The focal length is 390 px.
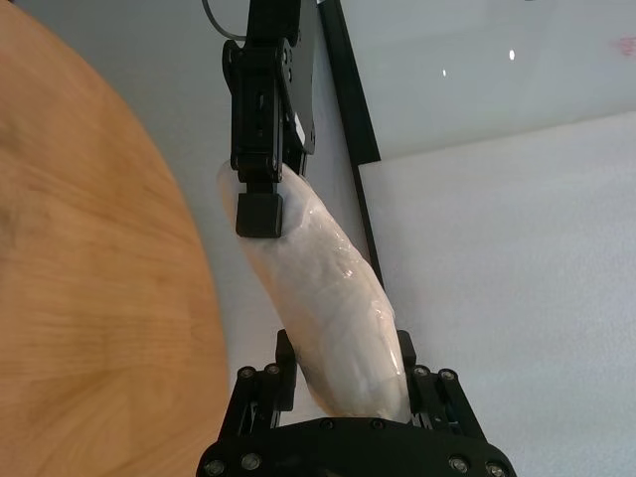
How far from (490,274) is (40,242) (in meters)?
0.538

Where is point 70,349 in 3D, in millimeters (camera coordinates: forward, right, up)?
(287, -183, -80)

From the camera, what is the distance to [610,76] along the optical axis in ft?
2.308

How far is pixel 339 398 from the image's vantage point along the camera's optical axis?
0.460ft

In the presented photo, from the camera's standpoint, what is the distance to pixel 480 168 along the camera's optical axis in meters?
0.649

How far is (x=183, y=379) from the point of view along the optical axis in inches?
17.57

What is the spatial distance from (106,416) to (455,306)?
0.444 metres

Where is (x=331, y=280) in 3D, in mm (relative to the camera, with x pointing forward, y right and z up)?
(154, 5, -16)

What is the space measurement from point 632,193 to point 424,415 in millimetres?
646

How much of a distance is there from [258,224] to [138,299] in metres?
0.283

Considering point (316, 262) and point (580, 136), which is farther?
point (580, 136)

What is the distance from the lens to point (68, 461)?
10.47 inches

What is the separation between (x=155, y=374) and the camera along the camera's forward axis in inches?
15.48

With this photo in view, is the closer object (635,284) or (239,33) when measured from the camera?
(635,284)

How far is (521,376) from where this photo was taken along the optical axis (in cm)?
50.4

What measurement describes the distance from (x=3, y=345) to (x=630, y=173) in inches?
30.71

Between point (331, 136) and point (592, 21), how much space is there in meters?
0.561

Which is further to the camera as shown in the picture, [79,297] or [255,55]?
[79,297]

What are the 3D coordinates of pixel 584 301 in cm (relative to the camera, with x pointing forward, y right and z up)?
(52.9, 36.4, -8.3)

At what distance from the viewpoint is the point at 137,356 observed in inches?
14.52

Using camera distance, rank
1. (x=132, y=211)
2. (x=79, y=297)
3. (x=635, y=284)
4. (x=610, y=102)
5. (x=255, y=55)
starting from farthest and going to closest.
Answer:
(x=610, y=102) → (x=635, y=284) → (x=132, y=211) → (x=79, y=297) → (x=255, y=55)

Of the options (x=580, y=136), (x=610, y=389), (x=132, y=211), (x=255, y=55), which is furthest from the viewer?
(x=580, y=136)

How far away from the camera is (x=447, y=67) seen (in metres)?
0.777
